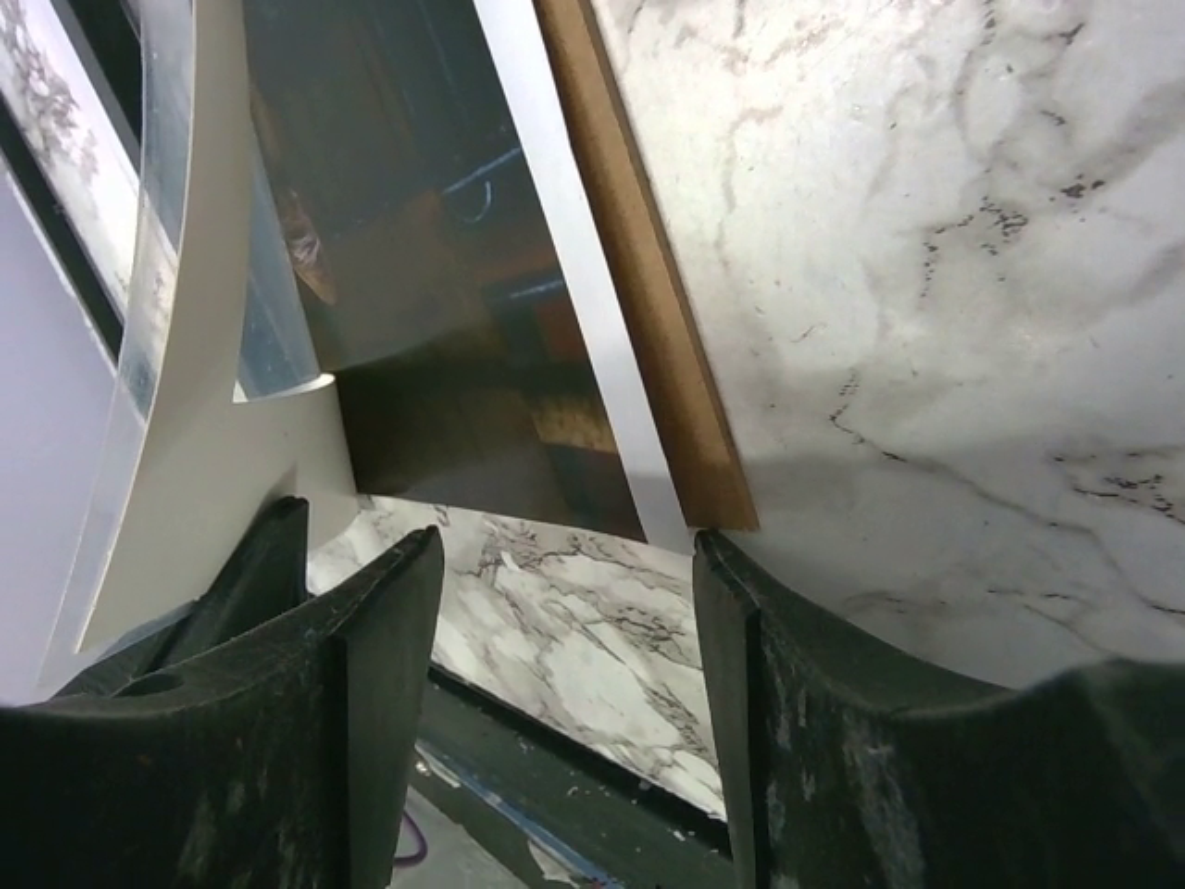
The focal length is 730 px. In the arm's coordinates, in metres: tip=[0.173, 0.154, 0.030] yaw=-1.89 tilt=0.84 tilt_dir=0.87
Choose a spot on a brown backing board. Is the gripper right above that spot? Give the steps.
Brown backing board: at (676, 375)
Where the gripper would land: (631, 505)
Gap right in the picture ≈ 0.011 m
Gap up in the picture ≈ 0.036 m
Picture right, in the arm's axes = (cos(yaw), sin(yaw)) = (cos(-1.89), sin(-1.89)) = (-0.314, -0.949)
Picture up, in the arm's axes = (-sin(yaw), cos(yaw)) = (0.949, -0.314)
Move = gap right × picture right + gap up × picture up = 0.011 × (-0.314, -0.949) + 0.036 × (0.949, -0.314) = (0.031, -0.022) m
Goal = tip + move = (0.173, 0.154) + (0.031, -0.022) = (0.204, 0.132) m
Distance to move = √(0.031² + (-0.022)²) = 0.038 m
Lined up (within 0.02 m)? 0.038 ≥ 0.02, so no
